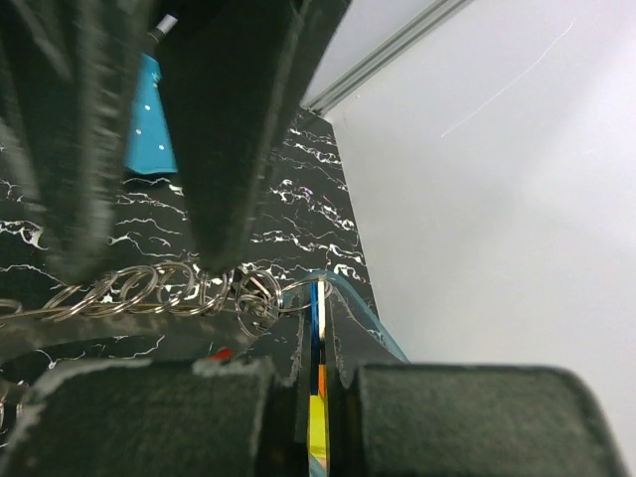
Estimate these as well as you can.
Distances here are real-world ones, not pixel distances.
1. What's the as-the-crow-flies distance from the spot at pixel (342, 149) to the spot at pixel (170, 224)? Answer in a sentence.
distance from the spot at pixel (342, 149) to the spot at pixel (170, 224) is roughly 50.4 cm
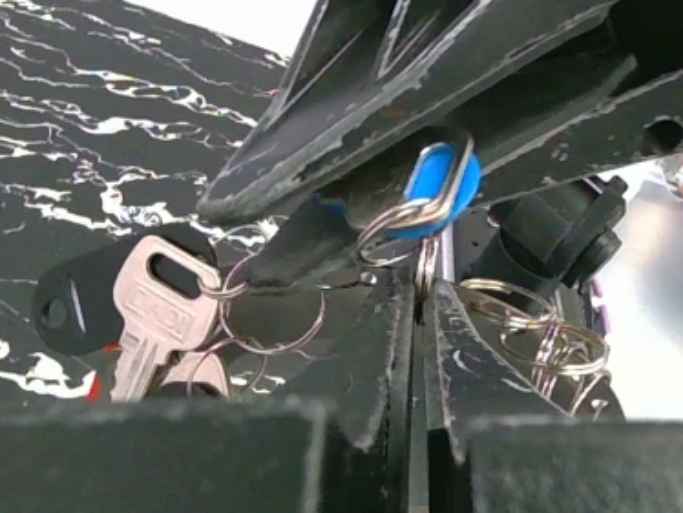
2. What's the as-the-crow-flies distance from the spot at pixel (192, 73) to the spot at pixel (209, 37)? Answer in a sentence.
distance from the spot at pixel (192, 73) to the spot at pixel (209, 37) is roughly 6.6 cm
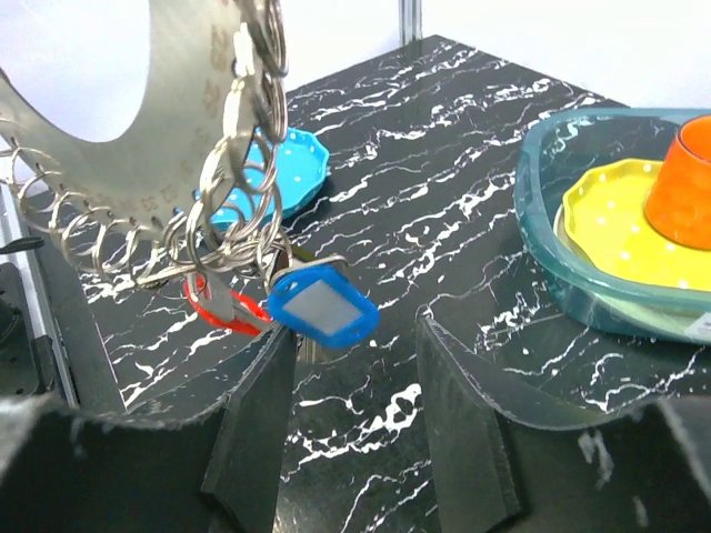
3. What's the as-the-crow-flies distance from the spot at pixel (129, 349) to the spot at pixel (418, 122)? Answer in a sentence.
distance from the spot at pixel (129, 349) to the spot at pixel (418, 122) is roughly 45.7 cm
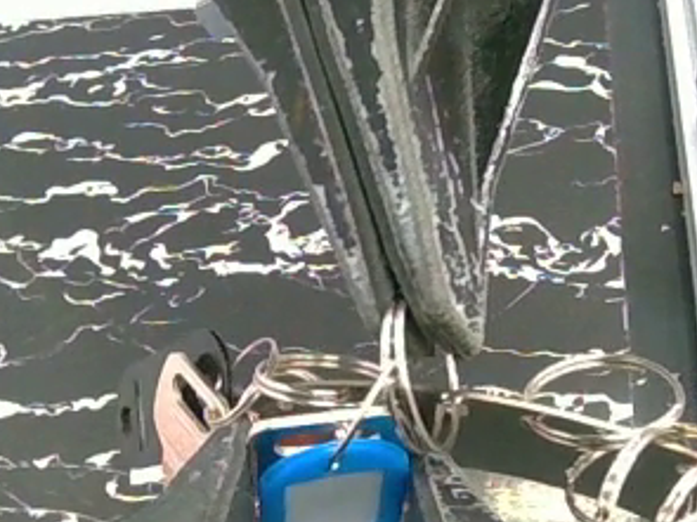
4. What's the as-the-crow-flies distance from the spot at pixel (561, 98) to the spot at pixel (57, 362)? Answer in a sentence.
distance from the spot at pixel (561, 98) to the spot at pixel (57, 362) is roughly 37.0 cm
